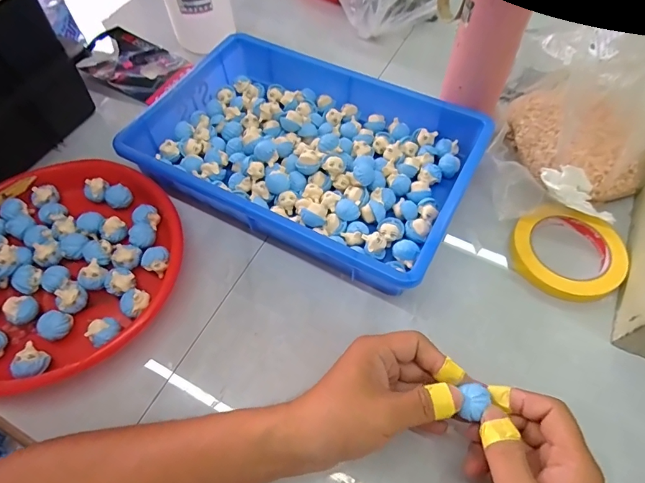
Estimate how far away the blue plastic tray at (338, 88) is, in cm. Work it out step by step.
Endpoints: (114, 136), (422, 280)
Real size: about 40.2 cm
Size in the image = sqrt((422 - 114)^2 + (280 - 136)^2) = 340 px
Focal length: about 420 px
Depth = focal length * real size / size in the image = 420 * 40.2 / 340 = 49.7 cm
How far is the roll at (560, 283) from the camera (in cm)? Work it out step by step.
Endpoints: (510, 254), (628, 254)
Real size: about 12.3 cm
Size in the image = 628 - 510 = 118 px
Depth = focal length * real size / size in the image = 420 * 12.3 / 118 = 43.8 cm
